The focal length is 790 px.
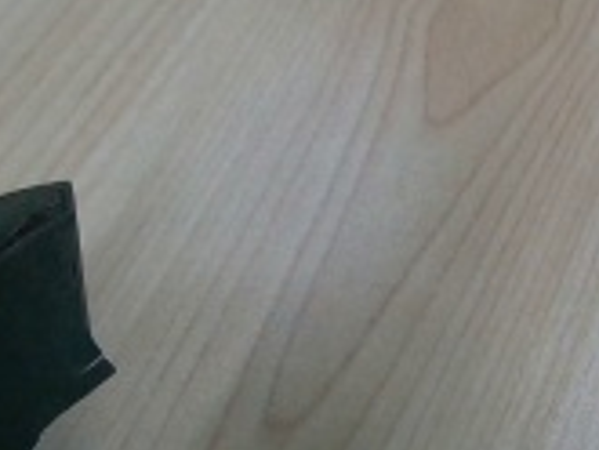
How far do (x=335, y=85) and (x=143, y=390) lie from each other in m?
0.064

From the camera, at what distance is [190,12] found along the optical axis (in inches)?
6.30

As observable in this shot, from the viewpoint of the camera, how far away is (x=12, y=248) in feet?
0.267

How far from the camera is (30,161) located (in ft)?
0.481

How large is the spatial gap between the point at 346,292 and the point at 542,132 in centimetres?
4.5

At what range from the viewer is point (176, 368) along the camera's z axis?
12.3cm

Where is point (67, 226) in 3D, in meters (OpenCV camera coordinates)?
(-0.025, 0.000, 0.090)

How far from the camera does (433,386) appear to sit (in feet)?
0.380

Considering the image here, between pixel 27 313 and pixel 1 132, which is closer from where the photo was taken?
pixel 27 313

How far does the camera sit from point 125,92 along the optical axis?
0.152 m

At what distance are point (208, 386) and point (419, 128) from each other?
5.7 cm

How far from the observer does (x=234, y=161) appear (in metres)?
0.140

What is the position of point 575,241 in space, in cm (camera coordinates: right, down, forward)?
(4.5, 0.3, 12.4)

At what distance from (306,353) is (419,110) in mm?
49

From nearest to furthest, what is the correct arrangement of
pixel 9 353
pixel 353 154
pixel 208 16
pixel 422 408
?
pixel 9 353
pixel 422 408
pixel 353 154
pixel 208 16

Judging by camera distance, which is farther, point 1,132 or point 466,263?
point 1,132

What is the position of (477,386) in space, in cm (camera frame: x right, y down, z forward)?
(2.6, 2.4, 11.5)

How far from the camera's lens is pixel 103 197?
0.140m

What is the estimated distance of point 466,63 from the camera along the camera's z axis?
0.473ft

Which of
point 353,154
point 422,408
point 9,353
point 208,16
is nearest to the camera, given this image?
point 9,353

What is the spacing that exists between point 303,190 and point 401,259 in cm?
2.1

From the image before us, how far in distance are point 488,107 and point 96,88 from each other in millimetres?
74

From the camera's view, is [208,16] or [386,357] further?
[208,16]
